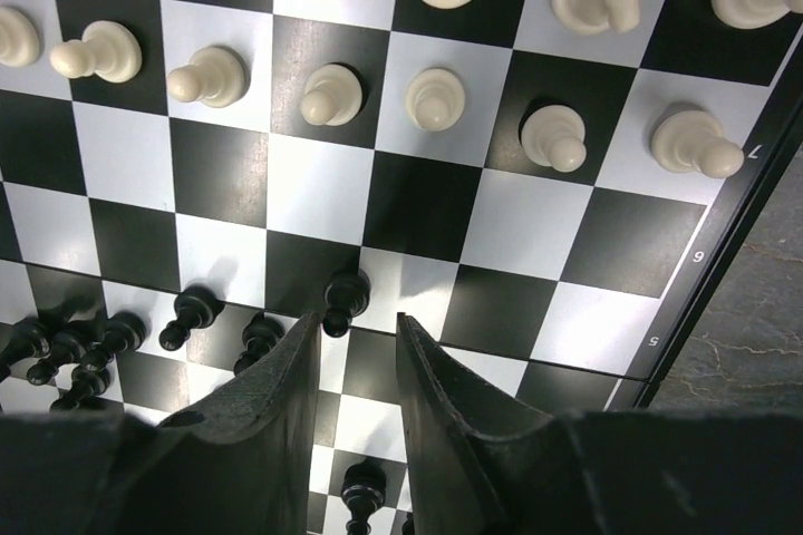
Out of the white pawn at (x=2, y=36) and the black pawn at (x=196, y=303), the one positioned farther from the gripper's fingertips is the white pawn.
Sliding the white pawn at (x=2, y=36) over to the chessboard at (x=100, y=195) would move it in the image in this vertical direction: down.
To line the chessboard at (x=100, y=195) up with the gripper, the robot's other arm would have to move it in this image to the right.
